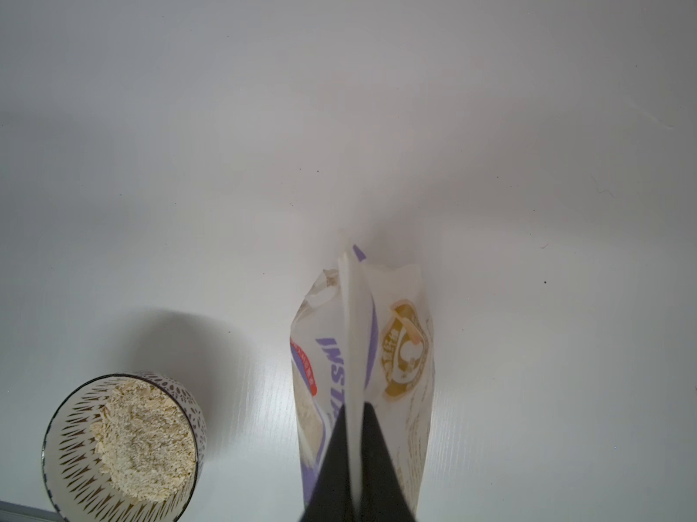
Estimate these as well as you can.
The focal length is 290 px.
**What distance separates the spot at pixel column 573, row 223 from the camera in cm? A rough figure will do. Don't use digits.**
Twenty-six centimetres

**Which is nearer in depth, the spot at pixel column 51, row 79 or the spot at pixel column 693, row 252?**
The spot at pixel column 693, row 252

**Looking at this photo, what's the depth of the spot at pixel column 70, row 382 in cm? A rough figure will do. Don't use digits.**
Twenty-eight centimetres

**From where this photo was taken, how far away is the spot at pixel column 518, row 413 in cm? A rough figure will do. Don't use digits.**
Twenty-six centimetres

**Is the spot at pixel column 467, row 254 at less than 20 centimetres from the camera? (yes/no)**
No

